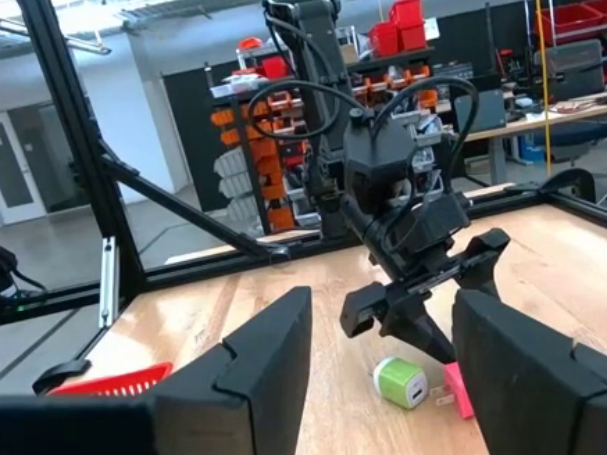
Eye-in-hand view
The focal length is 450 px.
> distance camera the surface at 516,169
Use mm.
3327
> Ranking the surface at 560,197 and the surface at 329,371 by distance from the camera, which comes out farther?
surface at 560,197
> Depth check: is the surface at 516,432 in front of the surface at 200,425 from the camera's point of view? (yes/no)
no
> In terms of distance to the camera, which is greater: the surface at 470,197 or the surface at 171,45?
surface at 171,45
